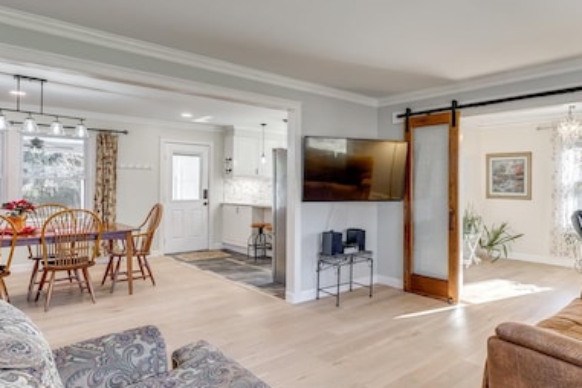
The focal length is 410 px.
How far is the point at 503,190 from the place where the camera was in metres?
6.45

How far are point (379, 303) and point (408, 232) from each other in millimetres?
946

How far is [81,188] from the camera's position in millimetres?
7034

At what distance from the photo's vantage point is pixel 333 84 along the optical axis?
14.7 feet

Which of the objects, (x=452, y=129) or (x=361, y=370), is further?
(x=452, y=129)

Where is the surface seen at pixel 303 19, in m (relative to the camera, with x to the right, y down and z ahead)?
(0.10, -1.17, 2.71)

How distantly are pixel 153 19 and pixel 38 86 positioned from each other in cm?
293

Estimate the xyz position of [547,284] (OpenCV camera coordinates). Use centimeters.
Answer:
(322, 115, 469)

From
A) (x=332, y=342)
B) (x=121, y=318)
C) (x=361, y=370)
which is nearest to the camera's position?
(x=361, y=370)

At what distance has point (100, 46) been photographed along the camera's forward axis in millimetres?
3276

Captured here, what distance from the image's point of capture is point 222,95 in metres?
3.92

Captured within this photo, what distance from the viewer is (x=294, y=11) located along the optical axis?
2.60 meters

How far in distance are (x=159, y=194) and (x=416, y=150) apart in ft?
15.8

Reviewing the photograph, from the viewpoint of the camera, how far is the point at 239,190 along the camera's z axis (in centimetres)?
824

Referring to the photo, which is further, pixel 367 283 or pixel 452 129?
pixel 367 283

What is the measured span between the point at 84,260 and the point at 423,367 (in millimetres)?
3719

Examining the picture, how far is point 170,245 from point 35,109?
289 cm

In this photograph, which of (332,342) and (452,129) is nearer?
(332,342)

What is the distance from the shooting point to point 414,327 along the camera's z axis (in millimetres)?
3542

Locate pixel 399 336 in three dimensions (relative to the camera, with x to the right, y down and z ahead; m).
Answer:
(0.93, 1.20, 3.35)

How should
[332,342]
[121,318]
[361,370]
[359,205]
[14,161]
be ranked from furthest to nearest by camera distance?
[14,161], [359,205], [121,318], [332,342], [361,370]

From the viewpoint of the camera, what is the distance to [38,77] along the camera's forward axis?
15.4ft

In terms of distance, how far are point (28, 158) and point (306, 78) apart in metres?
4.60
